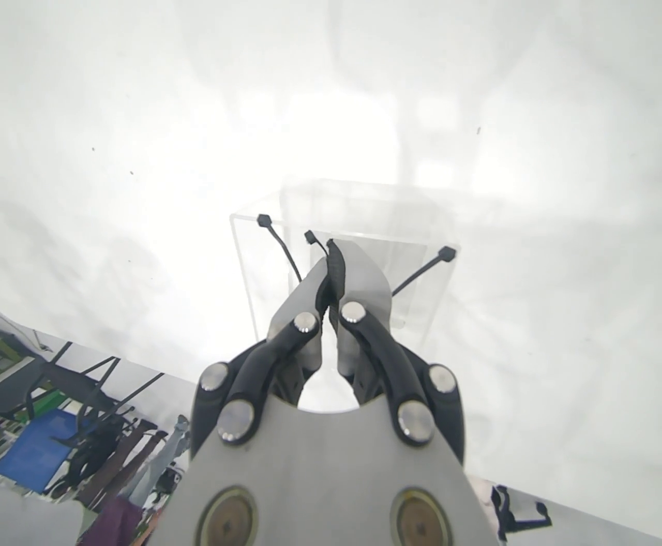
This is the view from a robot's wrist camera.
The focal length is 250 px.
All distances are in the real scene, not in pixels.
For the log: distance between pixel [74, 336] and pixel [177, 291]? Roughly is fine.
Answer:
About 11 inches apart.
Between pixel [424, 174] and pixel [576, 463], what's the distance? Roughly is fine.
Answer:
That's roughly 11 inches.
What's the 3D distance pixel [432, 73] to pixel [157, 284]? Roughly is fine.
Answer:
Just about 10 inches.
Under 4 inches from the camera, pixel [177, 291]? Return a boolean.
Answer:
False
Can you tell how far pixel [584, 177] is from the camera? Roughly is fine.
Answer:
I'd say 4 inches.
